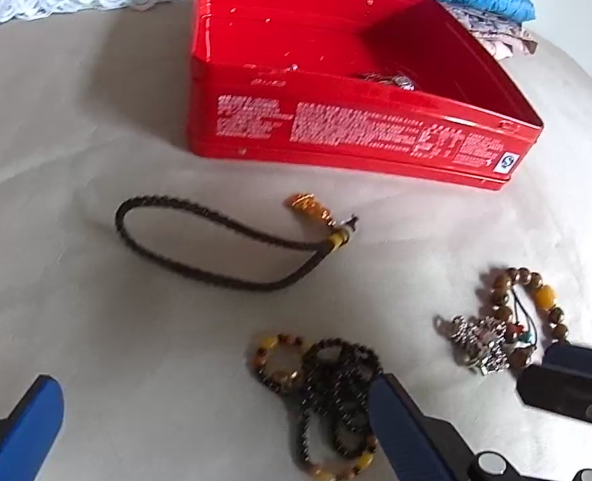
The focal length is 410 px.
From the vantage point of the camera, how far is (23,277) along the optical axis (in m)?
0.169

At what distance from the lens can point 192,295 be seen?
186 millimetres

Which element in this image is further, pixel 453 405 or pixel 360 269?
pixel 360 269

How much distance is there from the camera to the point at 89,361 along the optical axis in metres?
0.156

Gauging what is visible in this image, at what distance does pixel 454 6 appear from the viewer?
0.449 metres

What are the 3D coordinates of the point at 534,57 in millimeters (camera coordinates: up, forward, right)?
(323, 578, 437)

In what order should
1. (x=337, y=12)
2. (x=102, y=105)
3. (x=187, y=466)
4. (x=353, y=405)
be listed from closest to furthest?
(x=187, y=466), (x=353, y=405), (x=102, y=105), (x=337, y=12)

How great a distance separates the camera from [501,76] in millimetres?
296

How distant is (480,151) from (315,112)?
124 mm

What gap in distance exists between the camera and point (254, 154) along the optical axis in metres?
0.246

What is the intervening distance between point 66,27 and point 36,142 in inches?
7.61

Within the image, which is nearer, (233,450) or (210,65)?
(233,450)

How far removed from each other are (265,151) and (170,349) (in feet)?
0.440

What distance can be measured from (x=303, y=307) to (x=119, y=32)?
0.314 meters

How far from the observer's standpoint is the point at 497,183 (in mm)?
291

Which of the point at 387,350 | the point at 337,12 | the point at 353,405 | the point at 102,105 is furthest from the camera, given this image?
the point at 337,12

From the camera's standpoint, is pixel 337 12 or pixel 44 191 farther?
pixel 337 12

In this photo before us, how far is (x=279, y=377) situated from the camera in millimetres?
170

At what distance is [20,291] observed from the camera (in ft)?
0.540

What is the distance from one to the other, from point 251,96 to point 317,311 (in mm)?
119

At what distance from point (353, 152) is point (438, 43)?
23.0 cm

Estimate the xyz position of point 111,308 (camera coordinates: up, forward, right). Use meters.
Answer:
(-0.031, 0.173, -0.085)

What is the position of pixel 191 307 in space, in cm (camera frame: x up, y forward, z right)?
(-3.1, 18.3, -4.8)
